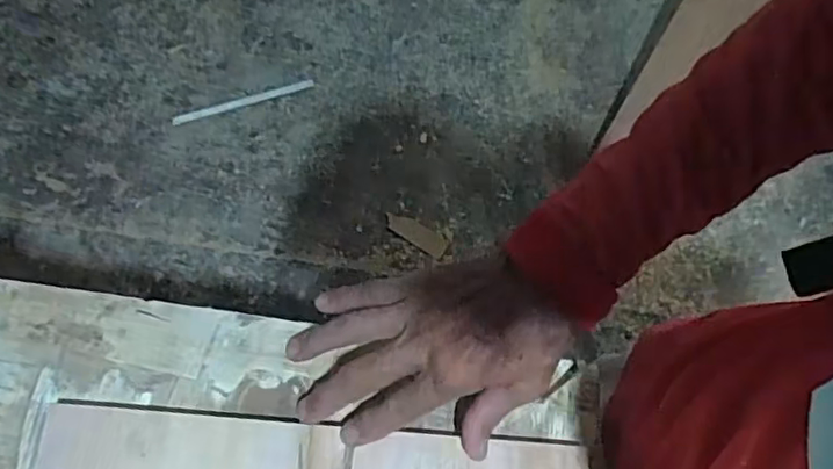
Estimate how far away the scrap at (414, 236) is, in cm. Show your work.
Opposite edges: (385, 213), (446, 251)
True size ≈ 14.5 cm
Size in pixels = √((446 - 385)² + (251 - 213)²) = 72 px
Focal length ≈ 680 px
Distance = focal length · true size / size in pixels = 680 · 14.5 / 72 = 136.9 cm
